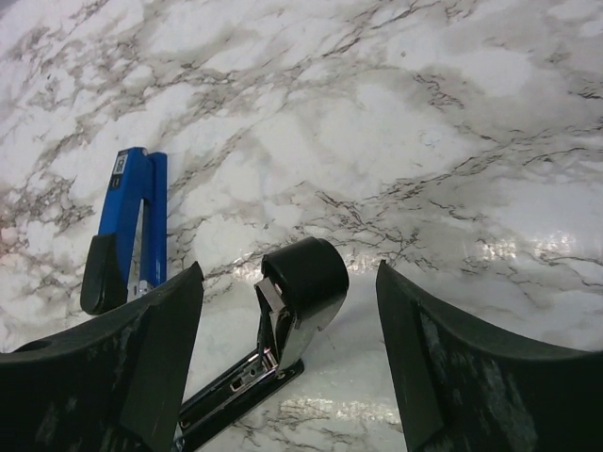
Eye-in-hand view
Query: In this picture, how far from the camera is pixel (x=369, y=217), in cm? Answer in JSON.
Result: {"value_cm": 25.2}
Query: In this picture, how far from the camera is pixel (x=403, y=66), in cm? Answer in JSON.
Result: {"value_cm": 25.4}
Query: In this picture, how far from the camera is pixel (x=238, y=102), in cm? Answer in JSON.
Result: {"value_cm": 31.6}
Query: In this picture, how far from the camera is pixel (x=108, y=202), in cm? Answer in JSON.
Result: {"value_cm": 30.8}
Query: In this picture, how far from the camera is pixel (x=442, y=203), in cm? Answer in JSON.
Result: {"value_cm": 23.2}
